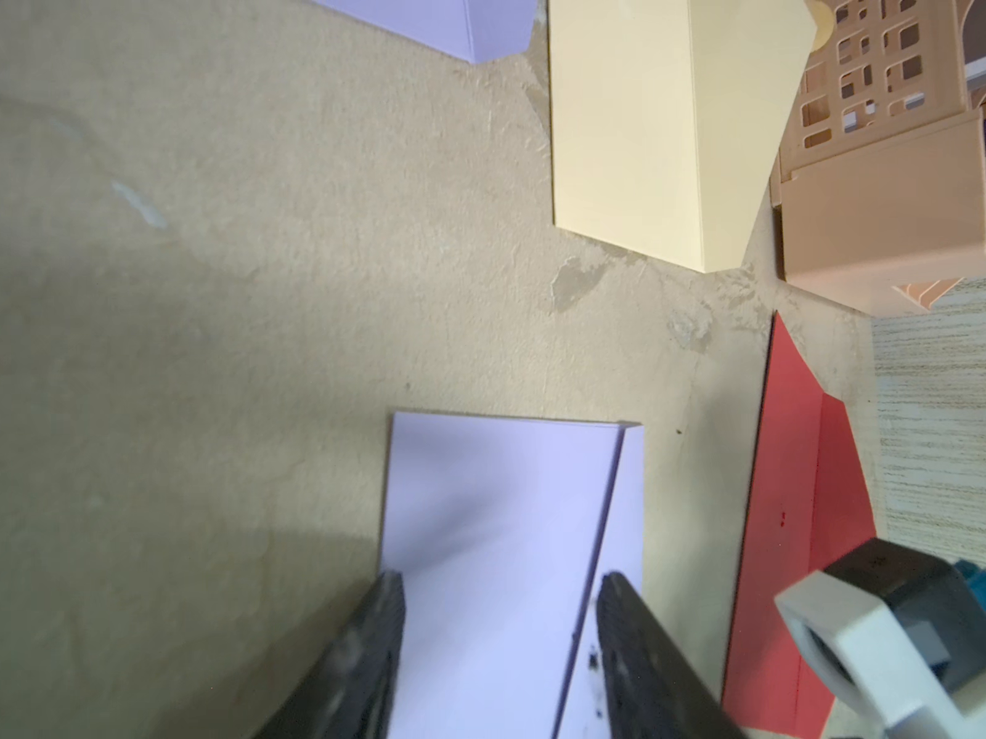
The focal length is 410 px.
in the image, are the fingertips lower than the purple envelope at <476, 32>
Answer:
yes
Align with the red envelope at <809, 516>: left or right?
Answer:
right
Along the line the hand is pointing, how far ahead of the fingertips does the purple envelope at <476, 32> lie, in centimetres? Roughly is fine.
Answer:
7
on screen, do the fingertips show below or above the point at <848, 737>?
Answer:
above
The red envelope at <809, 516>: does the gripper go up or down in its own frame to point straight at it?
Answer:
down
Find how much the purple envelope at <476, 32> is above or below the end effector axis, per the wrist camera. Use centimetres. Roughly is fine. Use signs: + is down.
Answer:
-11
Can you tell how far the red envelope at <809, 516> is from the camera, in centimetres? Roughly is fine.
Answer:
26
